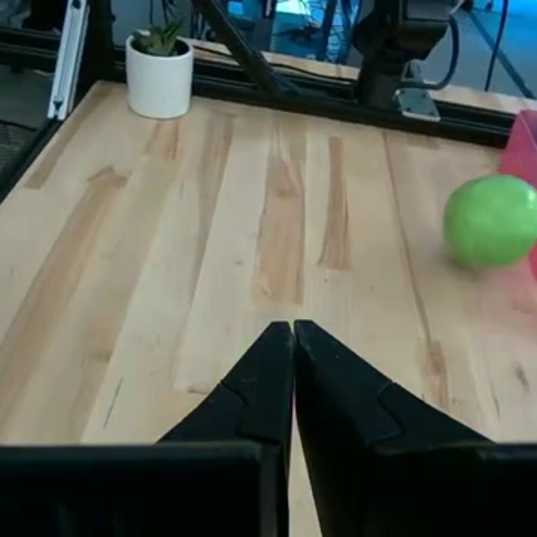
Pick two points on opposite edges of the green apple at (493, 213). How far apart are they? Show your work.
Actual size ≈ 7.5 cm
Edges: (493, 175), (493, 264)
Size in the image = 264 - 175 = 89 px
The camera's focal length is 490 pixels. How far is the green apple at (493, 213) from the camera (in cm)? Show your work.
Distance from the camera = focal length · actual size / size in the image = 490 · 7.5 / 89 = 41.3 cm
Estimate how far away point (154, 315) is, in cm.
36.4
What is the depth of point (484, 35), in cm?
366.0
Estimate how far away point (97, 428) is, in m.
0.296
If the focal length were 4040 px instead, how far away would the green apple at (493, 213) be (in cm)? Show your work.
Distance from the camera = focal length · actual size / size in the image = 4040 · 7.5 / 89 = 340.4 cm
